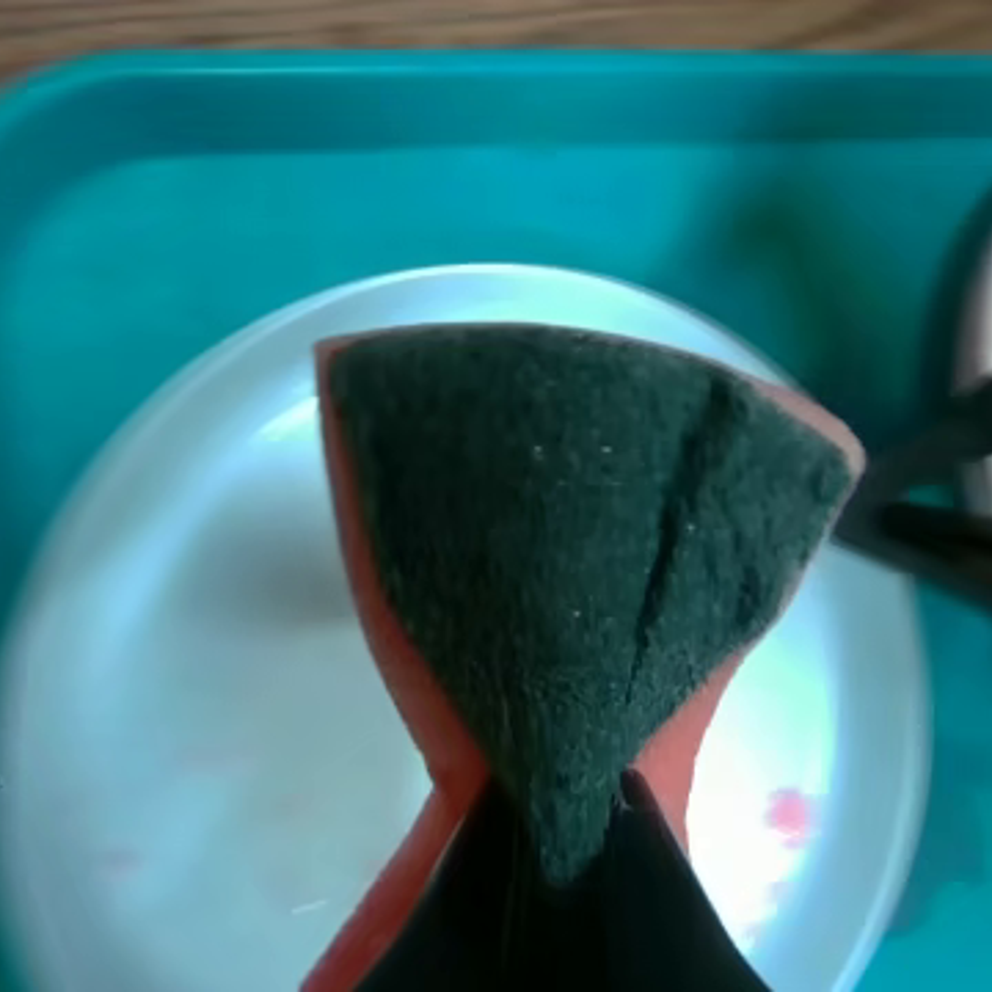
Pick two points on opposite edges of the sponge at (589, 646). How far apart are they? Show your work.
Physical span ≈ 4.9 cm
Opposite edges: (589, 334), (589, 861)
Apparent span = 861 − 334 = 527 px
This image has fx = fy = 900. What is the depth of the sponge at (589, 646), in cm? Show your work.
Depth = focal length × physical span ÷ apparent span = 900 × 4.9 ÷ 527 = 8.4 cm
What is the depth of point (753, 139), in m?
0.23
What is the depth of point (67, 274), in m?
0.18
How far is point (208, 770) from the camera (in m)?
0.18
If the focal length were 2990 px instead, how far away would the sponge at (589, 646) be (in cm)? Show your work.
Depth = focal length × physical span ÷ apparent span = 2990 × 4.9 ÷ 527 = 27.8 cm
